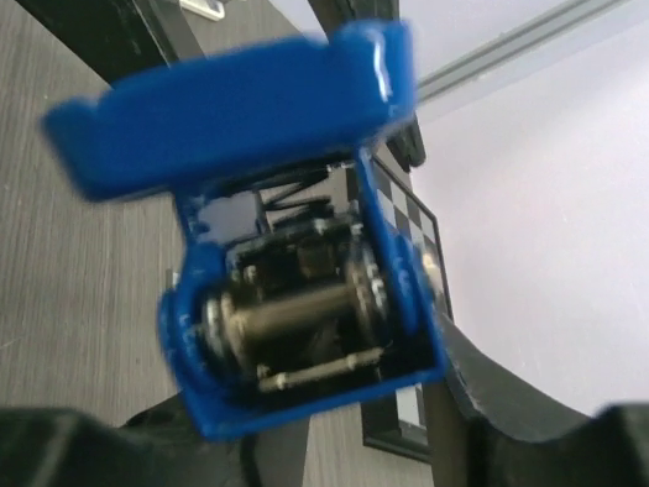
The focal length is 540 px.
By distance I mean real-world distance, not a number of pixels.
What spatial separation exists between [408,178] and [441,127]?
0.392 ft

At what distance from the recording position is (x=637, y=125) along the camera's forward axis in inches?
25.71

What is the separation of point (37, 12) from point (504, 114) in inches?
29.57

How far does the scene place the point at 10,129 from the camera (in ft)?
0.962

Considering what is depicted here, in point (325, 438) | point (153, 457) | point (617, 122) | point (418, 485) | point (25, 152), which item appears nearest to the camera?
point (153, 457)

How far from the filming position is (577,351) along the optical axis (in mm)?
606

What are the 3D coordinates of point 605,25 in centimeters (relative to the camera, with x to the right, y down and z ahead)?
(39.2, -30.5, 71.2)

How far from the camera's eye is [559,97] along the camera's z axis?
2.401ft

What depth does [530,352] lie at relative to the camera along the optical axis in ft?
2.095

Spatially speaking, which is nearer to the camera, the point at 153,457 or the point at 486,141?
the point at 153,457

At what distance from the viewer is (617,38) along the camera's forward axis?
2.322ft

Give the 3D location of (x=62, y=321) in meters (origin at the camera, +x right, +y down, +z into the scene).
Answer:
(-0.129, 0.039, 0.277)

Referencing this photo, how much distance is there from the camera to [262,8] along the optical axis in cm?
58.9

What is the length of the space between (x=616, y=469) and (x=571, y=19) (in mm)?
838

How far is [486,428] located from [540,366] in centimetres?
62.7

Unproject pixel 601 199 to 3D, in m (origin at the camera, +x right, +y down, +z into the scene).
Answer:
(0.353, -0.056, 0.650)

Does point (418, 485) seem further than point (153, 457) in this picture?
Yes

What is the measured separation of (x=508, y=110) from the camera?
2.536 ft

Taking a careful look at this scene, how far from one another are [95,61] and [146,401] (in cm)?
22.3

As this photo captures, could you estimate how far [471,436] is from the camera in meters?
0.059

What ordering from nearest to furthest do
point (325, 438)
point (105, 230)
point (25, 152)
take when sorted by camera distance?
point (25, 152)
point (105, 230)
point (325, 438)

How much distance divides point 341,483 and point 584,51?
668mm

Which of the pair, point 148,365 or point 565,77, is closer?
point 148,365
